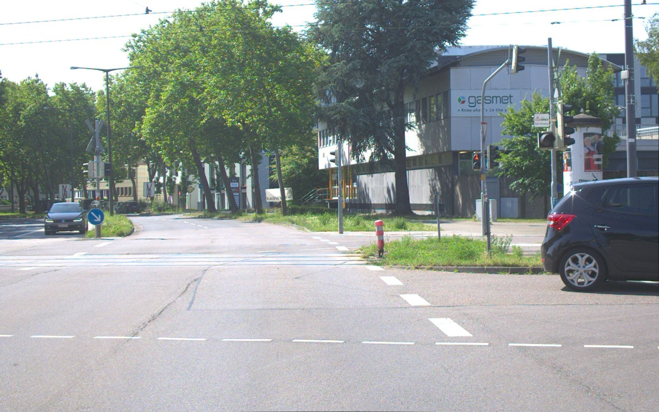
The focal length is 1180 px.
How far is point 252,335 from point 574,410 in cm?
469

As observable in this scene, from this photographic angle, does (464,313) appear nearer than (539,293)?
Yes

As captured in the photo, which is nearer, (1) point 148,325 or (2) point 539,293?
(1) point 148,325

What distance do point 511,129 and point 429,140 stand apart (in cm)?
784

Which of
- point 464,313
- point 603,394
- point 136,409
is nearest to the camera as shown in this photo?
point 136,409

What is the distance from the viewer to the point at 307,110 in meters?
68.1

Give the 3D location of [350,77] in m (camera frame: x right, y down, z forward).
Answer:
(1.31, -6.86, 65.11)

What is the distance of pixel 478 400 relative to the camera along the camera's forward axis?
8488 mm

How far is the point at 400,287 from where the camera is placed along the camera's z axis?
17566 millimetres

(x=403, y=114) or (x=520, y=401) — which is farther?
(x=403, y=114)

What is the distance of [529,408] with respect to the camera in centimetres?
811

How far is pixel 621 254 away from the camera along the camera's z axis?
636 inches

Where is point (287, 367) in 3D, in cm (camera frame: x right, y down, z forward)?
(-34, 141, 1010)

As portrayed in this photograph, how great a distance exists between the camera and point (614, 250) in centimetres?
1617

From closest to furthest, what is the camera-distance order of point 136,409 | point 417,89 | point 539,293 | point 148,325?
point 136,409
point 148,325
point 539,293
point 417,89

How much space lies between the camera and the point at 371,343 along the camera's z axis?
453 inches

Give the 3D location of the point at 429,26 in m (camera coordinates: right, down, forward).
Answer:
(5.64, -9.58, 64.61)

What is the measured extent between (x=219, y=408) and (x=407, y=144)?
191 ft

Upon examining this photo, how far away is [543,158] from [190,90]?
84.6ft

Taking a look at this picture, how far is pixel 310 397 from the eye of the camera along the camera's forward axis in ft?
28.1

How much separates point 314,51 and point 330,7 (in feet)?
29.5

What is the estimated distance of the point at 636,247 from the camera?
53.1 ft

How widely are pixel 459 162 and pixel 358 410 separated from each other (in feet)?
201
